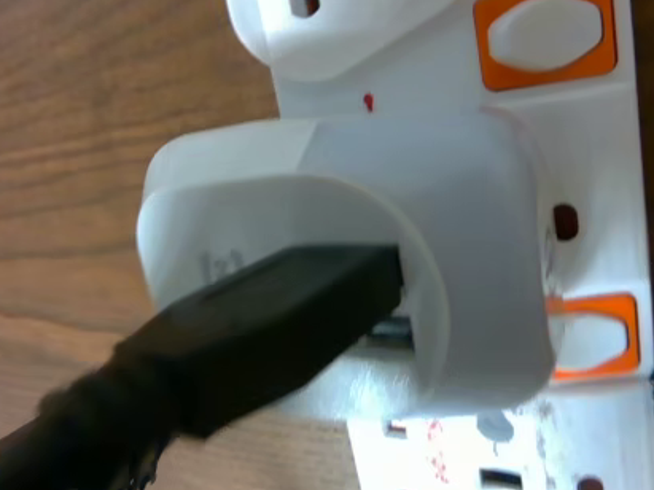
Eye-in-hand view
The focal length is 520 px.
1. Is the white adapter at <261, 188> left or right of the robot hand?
I'd say left.
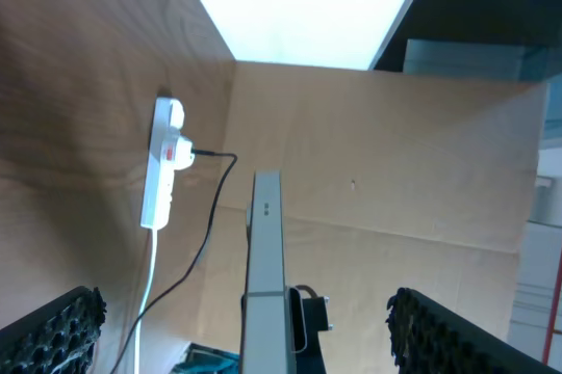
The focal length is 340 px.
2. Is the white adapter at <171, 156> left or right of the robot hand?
I'd say left.
